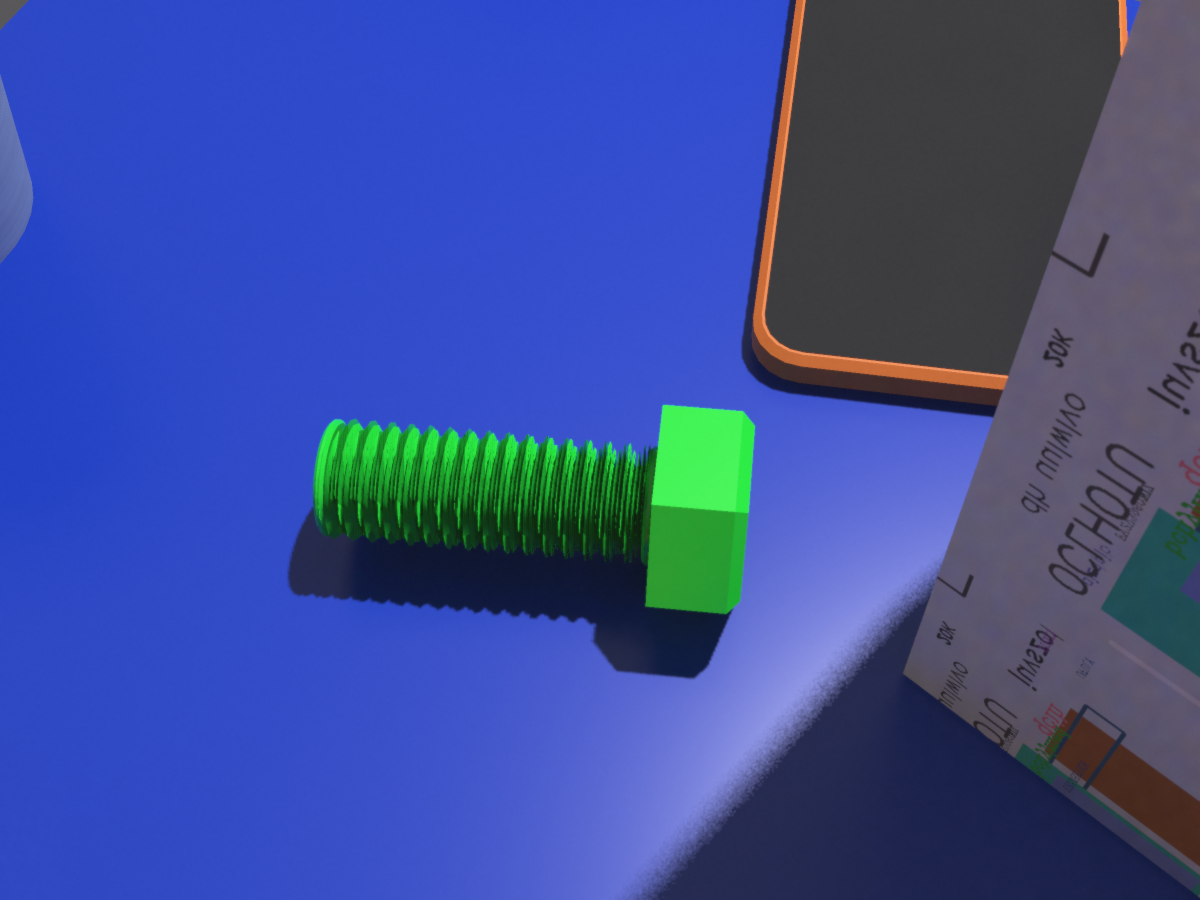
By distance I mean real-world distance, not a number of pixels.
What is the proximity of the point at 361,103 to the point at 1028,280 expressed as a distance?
141 mm

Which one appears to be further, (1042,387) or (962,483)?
(962,483)

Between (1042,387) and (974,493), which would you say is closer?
(1042,387)

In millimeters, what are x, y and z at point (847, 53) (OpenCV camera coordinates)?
(51, -81, 301)

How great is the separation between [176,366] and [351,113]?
0.229 feet

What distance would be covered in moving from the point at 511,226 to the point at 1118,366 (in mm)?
158

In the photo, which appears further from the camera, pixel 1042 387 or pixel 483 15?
pixel 483 15

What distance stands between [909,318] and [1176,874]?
0.337 ft

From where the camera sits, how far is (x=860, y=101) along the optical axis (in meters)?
0.294

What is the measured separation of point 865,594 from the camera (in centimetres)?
24.4

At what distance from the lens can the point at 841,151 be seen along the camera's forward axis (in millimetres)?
287

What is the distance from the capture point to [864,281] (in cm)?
26.9

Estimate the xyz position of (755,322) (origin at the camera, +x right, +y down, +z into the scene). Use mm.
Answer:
(28, -23, 266)

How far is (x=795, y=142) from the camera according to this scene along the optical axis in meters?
0.288

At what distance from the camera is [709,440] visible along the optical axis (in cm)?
22.4

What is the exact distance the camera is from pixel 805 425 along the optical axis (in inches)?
10.33

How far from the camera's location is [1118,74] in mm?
128
